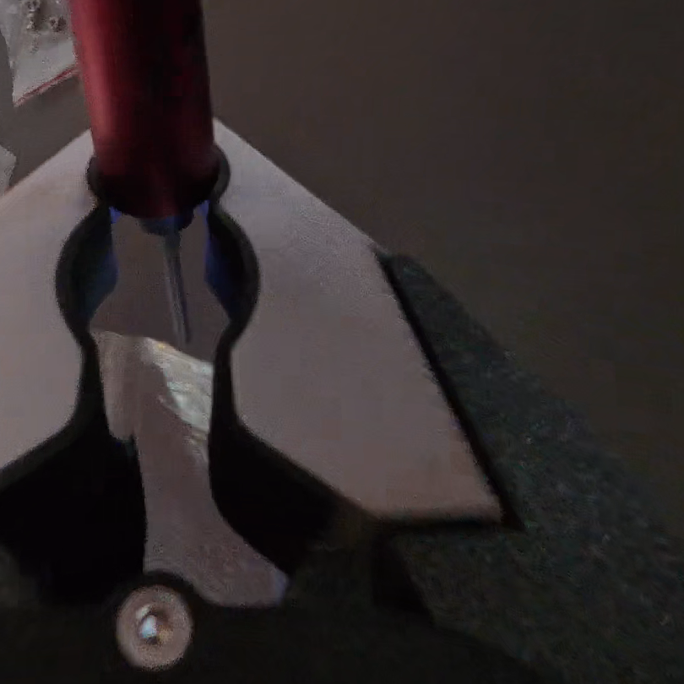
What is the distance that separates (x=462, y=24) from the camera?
17.7 centimetres

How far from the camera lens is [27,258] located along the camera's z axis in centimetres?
8.6

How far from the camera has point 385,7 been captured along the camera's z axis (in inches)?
7.19

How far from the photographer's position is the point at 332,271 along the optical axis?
0.095 m

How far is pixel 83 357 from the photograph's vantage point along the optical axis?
0.076 m

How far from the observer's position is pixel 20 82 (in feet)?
0.777

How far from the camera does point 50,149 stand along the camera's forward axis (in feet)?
0.781
